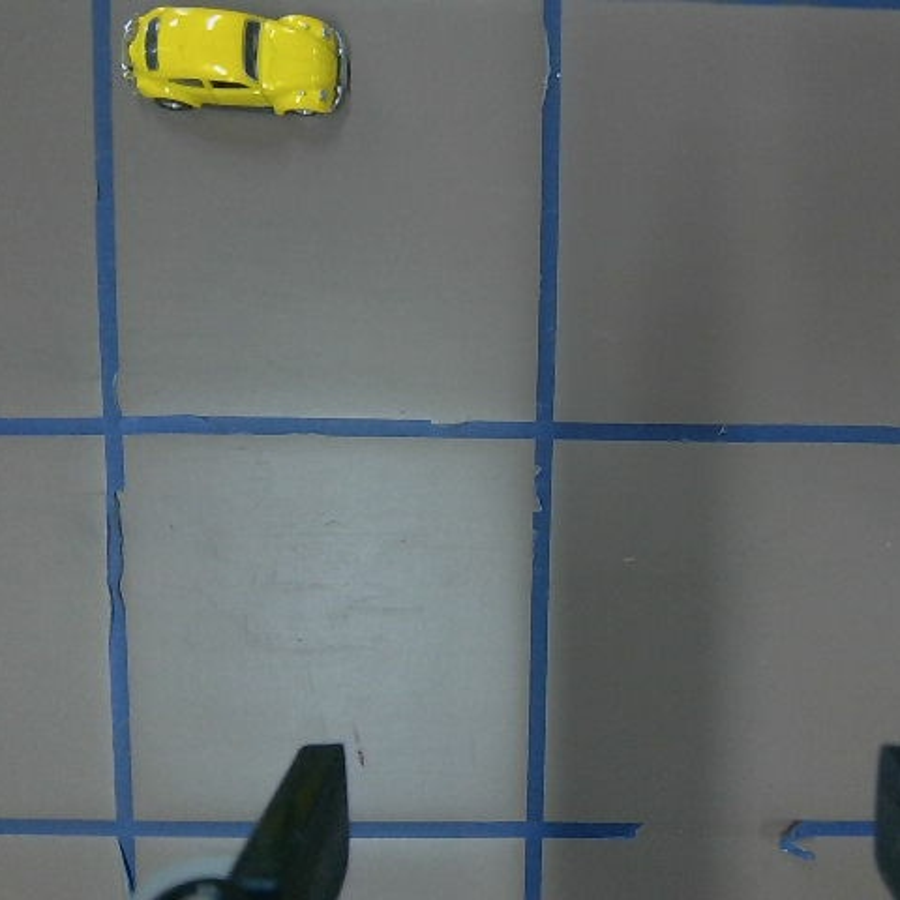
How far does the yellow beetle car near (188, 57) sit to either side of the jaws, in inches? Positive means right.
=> -7.4
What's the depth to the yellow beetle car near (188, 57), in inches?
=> 16.9
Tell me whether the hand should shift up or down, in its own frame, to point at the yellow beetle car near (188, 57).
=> up
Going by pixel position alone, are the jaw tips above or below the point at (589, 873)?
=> above
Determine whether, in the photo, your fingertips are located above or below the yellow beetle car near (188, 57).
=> below
